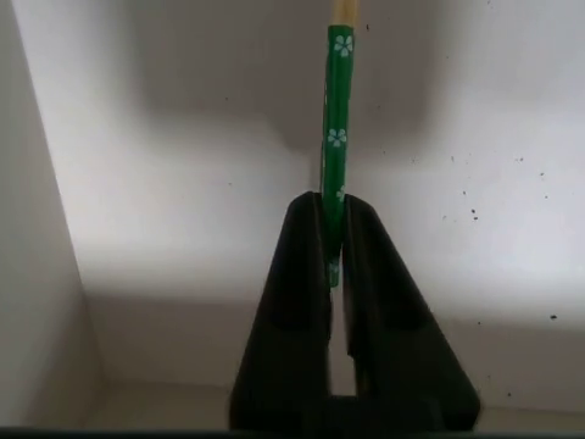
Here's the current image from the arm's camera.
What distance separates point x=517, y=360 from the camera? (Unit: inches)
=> 7.7
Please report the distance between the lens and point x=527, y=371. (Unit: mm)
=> 200
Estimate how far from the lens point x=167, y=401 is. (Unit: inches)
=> 8.1
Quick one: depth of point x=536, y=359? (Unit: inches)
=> 7.7
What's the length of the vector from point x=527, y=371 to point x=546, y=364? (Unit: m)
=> 0.010
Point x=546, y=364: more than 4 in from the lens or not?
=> yes
